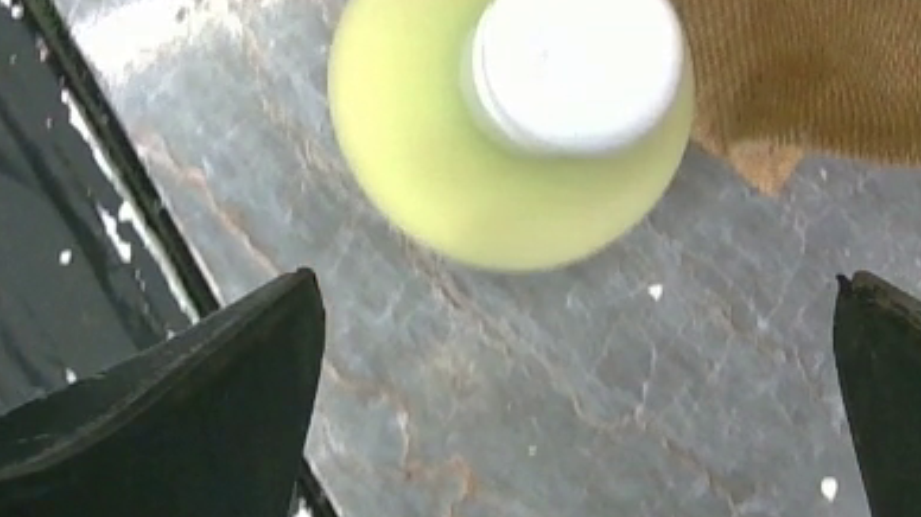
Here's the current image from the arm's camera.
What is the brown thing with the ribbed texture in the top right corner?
A piece of brown ribbed fabric
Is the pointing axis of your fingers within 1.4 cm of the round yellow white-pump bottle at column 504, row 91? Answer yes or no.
no
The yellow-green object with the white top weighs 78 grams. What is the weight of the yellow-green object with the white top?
78 grams
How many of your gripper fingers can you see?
You can see two of my gripper fingers.
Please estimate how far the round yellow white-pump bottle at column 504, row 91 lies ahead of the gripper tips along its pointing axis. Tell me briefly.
Around 1.6 cm to go.
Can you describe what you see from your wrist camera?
I'm looking down at a grey marble-patterned surface with rusty veins and a few white specks. A round yellow-green object with a white top stands near the upper middle, with brown ribbed fabric to its right. My two dark gripper fingers show at the lower left and right, and a dark area lies past the surface's edge on the left.
